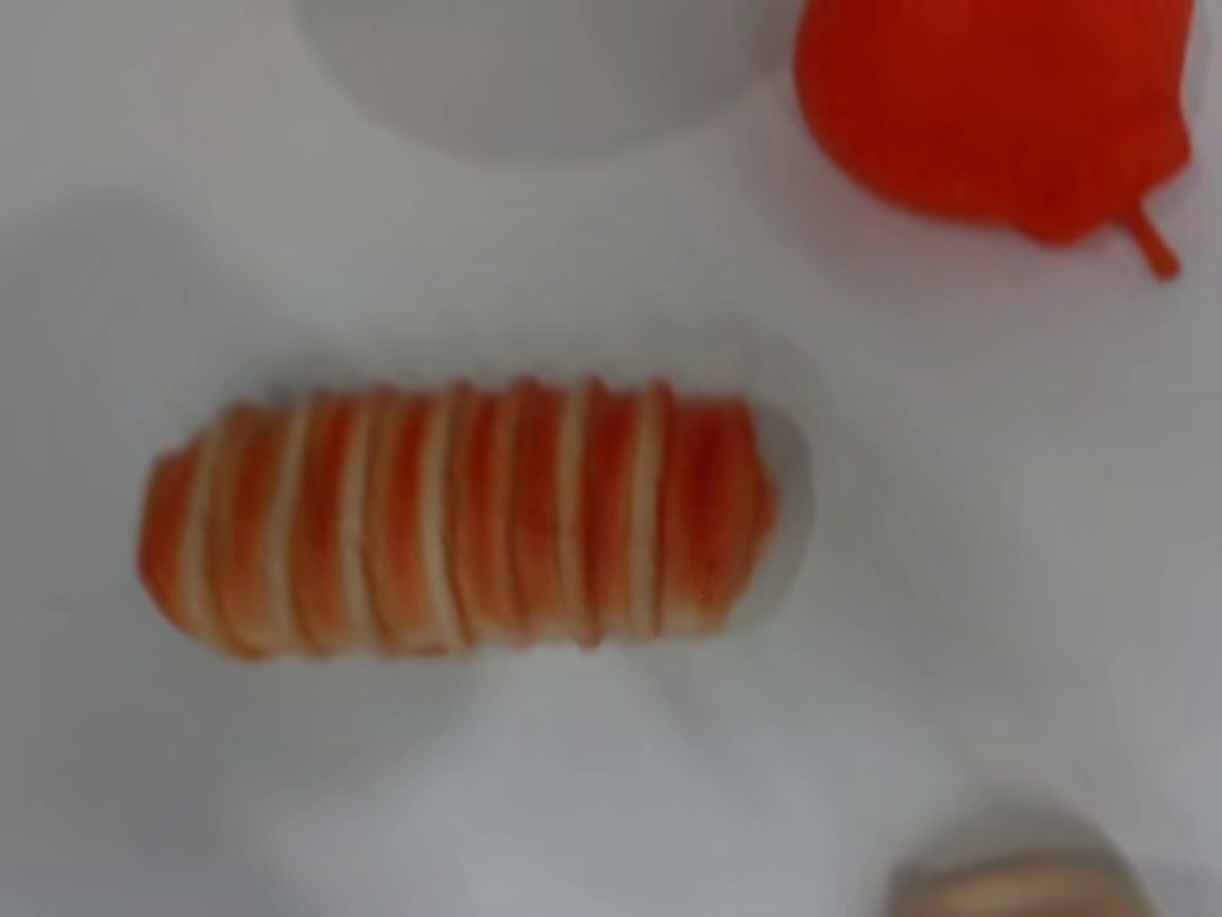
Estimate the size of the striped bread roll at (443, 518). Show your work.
True size ≈ 13.8 cm
Opposite edges: (140, 536), (775, 500)
Apparent size = √((775 - 140)² + (536 - 500)²) = 636 px
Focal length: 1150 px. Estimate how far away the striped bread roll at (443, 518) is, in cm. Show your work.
Distance from the camera = focal length · true size / apparent size = 1150 · 13.8 / 636 = 25.0 cm
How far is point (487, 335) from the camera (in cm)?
28.4
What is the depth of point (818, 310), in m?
0.273
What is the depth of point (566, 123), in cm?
29.0
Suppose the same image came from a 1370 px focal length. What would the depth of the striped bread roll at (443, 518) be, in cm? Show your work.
Distance from the camera = focal length · true size / apparent size = 1370 · 13.8 / 636 = 29.7 cm
